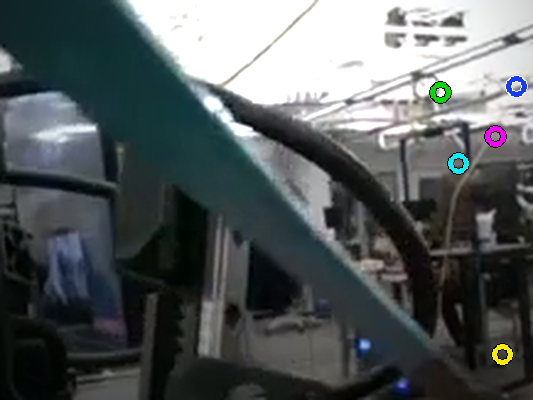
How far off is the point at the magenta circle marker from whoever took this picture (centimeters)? 552 cm
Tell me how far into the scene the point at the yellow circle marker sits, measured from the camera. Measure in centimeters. 530 cm
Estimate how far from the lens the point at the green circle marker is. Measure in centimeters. 560 cm
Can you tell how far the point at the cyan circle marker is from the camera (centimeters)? 557 cm
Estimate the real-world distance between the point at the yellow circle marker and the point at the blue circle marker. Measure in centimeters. 187 cm
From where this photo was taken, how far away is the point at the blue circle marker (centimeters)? 555 cm
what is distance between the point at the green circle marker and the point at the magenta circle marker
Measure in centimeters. 49 cm
